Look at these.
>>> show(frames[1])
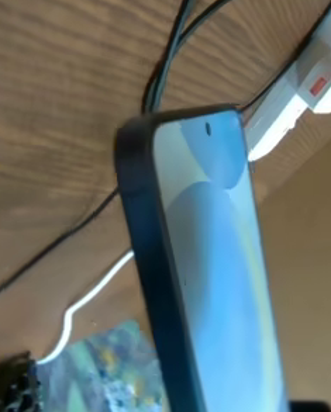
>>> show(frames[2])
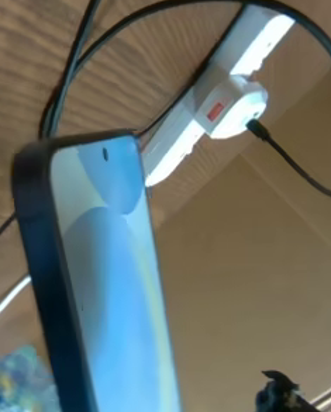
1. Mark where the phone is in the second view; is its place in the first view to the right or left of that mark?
right
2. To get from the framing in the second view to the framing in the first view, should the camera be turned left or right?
left
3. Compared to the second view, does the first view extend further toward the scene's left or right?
left
